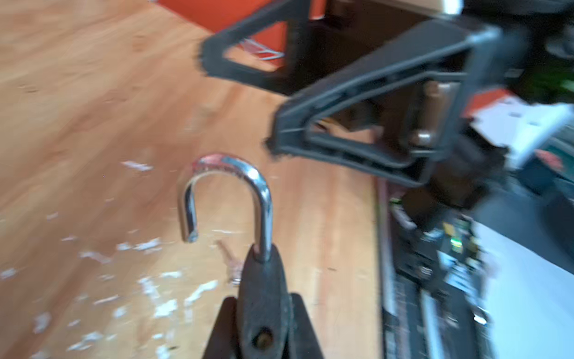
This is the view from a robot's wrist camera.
Question: depth of the point at (526, 196)
(in mm) A rough figure will do. Leave out the unit.
Answer: 711

Question: Tell me the distance from the viewpoint to the point at (107, 185). (in mm) A rough figure will do. Leave out the unit.
Answer: 301

Question: dist the point at (526, 196) to the point at (107, 185) in mm? A rough figure will do. Leave out the unit.
Answer: 790

Question: distance from camera to the point at (214, 37) in mm? A rough figure will do. Leave out the unit.
Answer: 151

Question: Does the point at (483, 336) fall at a range of less than 900 mm from the camera? Reply YES or NO.
Answer: YES

Question: If I'm looking through this camera, how far away is the point at (527, 232) in mm? A rough figure will do. Leave out the unit.
Answer: 609

